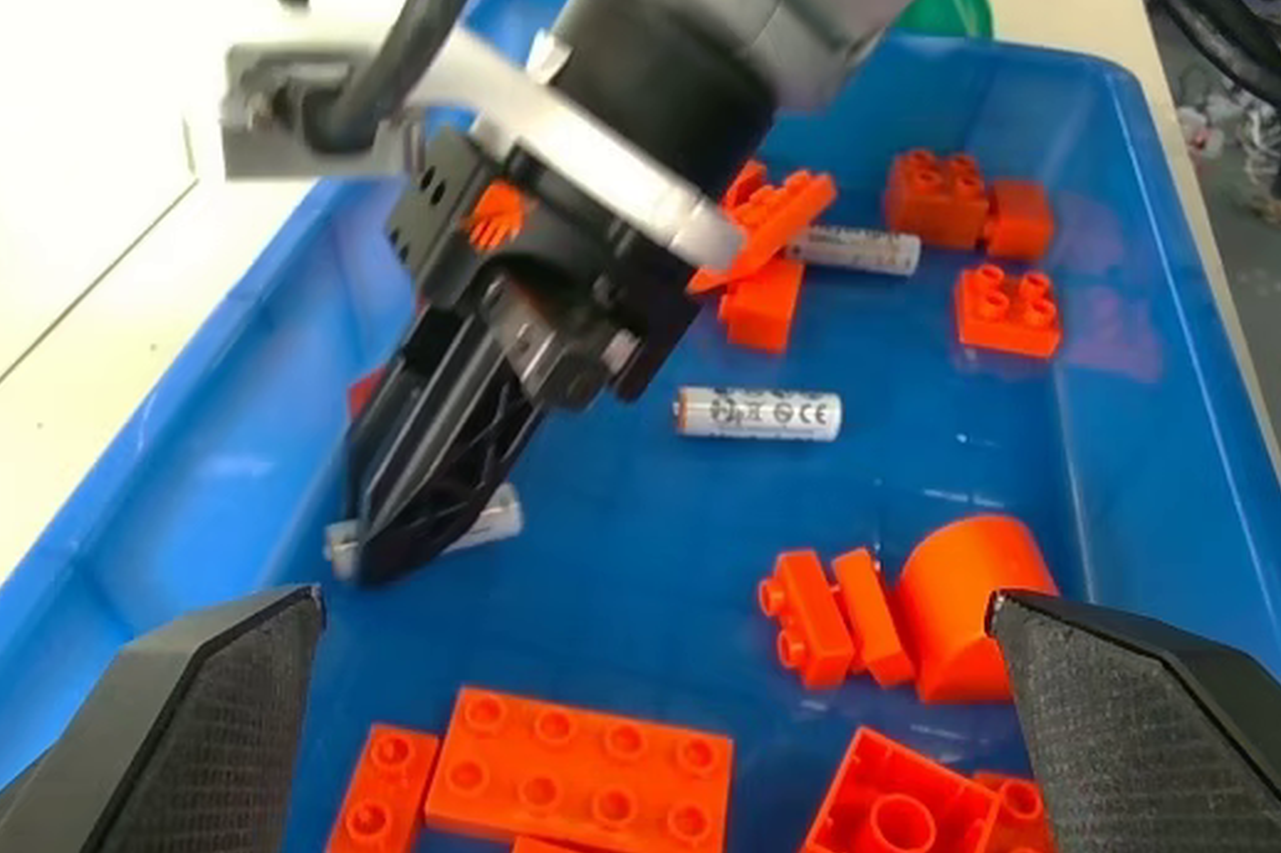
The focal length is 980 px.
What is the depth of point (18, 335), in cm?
29.1
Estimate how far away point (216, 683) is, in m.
0.074
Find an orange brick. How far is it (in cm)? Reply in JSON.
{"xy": [614, 787], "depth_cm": 19.4}
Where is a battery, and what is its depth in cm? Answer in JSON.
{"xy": [703, 411], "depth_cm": 26.7}
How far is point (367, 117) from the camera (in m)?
0.138
